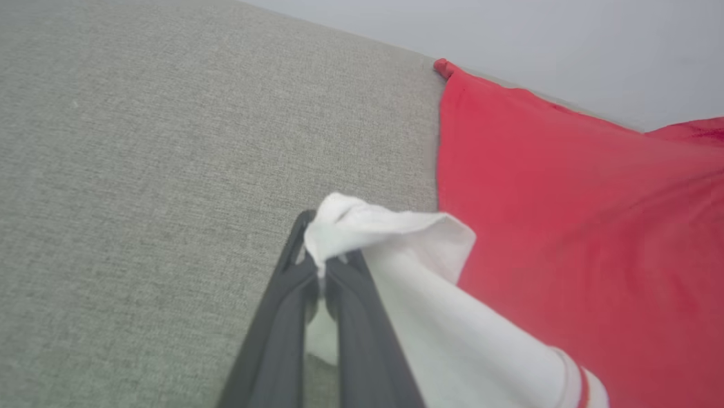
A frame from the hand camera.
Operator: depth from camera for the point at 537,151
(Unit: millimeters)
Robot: 276 mm.
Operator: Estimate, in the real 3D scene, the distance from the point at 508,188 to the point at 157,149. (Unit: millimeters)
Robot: 221 mm.
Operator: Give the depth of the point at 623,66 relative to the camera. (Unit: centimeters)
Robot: 57.6 cm.
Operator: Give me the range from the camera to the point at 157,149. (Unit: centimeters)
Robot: 17.3 cm.
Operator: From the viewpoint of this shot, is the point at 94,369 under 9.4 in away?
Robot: Yes.
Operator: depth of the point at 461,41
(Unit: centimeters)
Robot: 54.9 cm.
